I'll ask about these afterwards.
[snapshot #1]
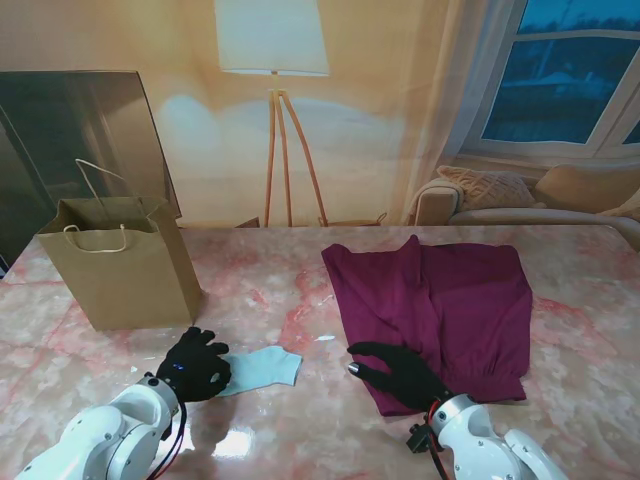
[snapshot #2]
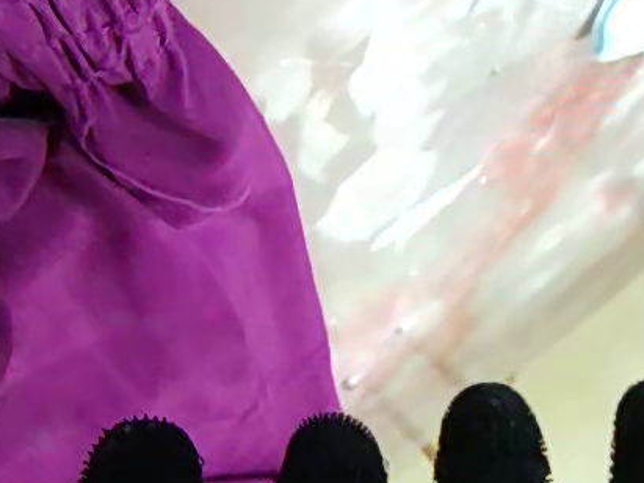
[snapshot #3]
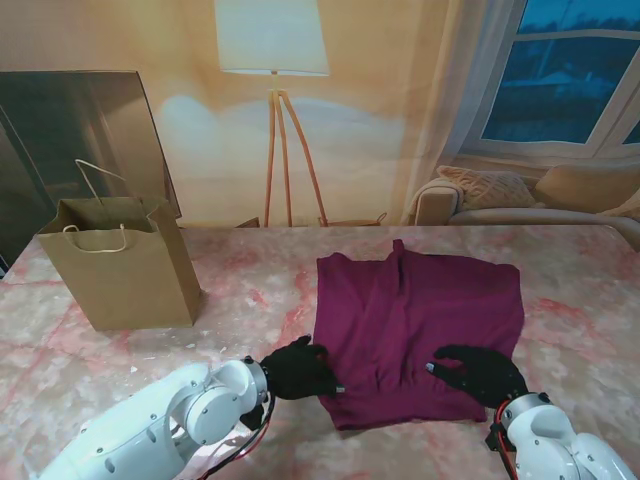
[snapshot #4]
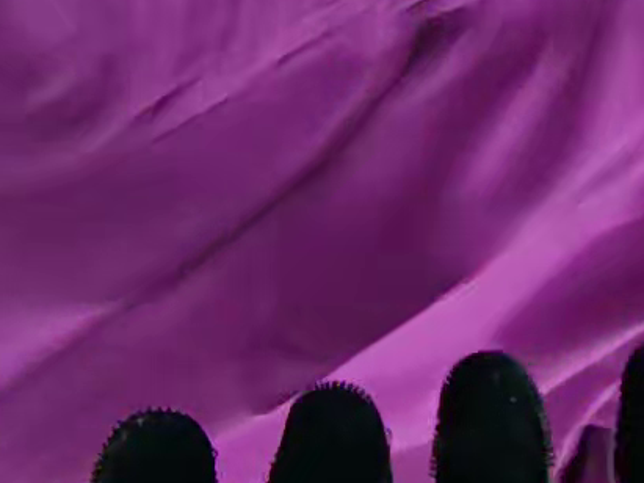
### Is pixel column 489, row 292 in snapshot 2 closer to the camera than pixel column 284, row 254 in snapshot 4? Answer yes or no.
no

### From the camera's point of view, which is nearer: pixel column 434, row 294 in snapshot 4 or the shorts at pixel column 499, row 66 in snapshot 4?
shorts at pixel column 499, row 66 in snapshot 4

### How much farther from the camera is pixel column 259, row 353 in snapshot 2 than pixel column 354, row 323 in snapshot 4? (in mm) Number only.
83

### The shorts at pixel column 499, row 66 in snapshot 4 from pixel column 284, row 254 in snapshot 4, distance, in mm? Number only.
55

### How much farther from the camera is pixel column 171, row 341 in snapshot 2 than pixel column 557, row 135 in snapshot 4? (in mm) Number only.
66

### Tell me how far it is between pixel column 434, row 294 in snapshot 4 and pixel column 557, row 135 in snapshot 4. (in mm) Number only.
41

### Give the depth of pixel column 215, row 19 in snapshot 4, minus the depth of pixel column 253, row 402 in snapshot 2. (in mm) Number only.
-170

